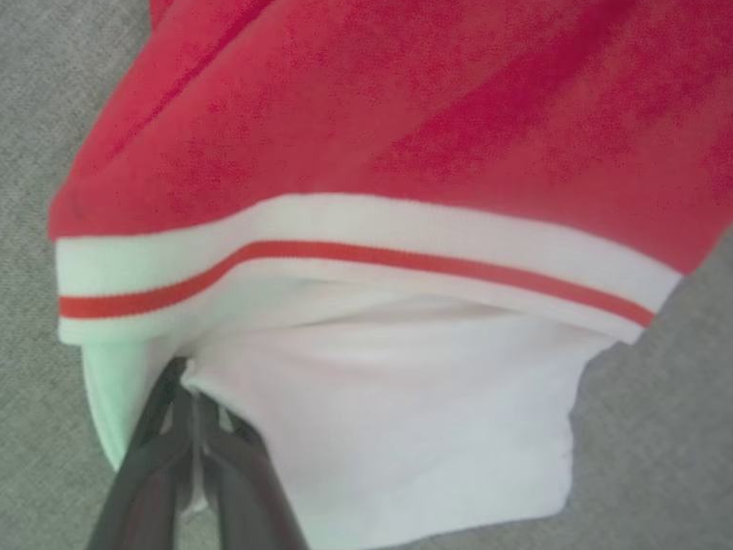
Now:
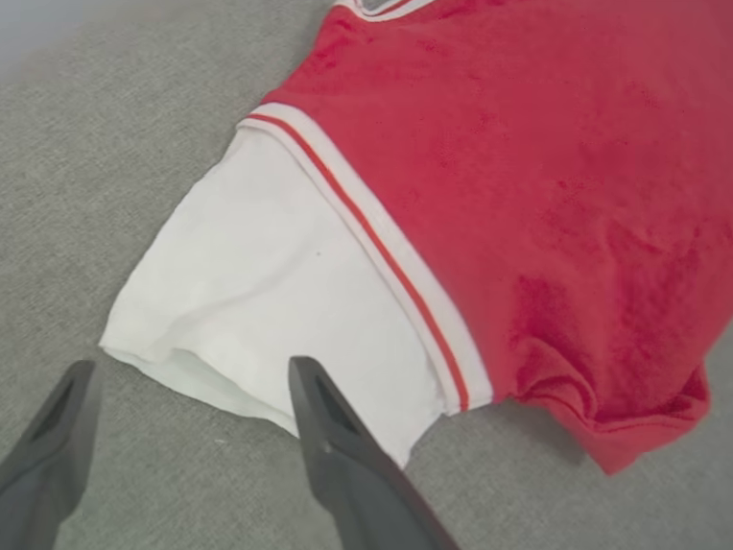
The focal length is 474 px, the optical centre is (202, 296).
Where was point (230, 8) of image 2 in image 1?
out of view
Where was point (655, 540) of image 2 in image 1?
out of view
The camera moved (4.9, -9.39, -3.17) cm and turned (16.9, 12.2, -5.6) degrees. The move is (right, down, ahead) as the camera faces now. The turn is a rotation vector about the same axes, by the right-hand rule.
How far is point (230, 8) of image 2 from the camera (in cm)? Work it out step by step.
In image 1: out of view, so can't triangulate
Depth by eye ≈ 27.8 cm
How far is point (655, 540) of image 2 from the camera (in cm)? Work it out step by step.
In image 1: out of view, so can't triangulate
Depth by eye ≈ 19.9 cm
